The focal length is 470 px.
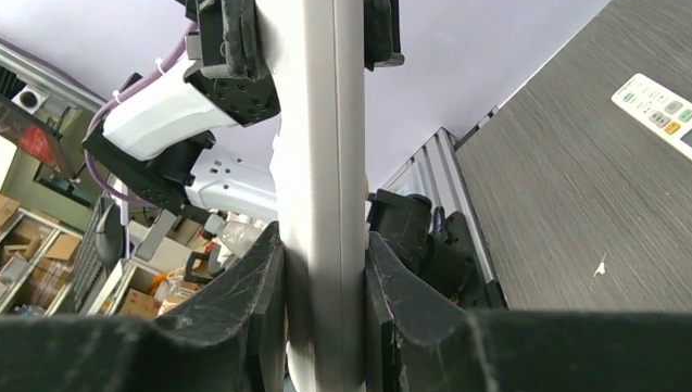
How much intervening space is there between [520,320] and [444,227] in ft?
1.944

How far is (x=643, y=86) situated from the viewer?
0.449 m

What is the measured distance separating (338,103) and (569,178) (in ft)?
1.538

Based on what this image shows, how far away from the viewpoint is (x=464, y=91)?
0.751 metres

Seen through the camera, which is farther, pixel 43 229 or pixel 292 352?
pixel 43 229

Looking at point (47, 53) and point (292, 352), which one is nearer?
point (292, 352)

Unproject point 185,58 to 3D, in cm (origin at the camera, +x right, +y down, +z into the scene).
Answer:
(-12.2, -10.5, 34.9)

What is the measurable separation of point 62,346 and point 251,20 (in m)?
0.080

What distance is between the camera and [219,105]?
1.116 ft

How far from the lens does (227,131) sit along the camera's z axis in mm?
782

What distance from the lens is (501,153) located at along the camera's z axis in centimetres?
62.1

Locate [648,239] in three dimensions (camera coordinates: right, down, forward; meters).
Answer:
(0.251, 0.036, 0.394)

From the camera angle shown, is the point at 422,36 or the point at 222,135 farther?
the point at 222,135

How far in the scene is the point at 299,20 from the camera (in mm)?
87

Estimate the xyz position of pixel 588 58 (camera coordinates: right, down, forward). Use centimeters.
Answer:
(29.4, -16.8, 56.7)

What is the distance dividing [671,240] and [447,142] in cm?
40.8

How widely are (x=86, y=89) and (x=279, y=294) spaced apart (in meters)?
0.740

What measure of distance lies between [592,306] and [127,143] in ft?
1.455

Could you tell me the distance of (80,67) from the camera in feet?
2.292

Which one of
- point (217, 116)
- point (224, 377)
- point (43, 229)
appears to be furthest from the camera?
point (43, 229)

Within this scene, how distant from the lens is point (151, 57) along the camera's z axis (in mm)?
685

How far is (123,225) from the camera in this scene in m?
0.657

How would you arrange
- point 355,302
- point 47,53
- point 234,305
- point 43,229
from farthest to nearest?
point 43,229 → point 47,53 → point 355,302 → point 234,305
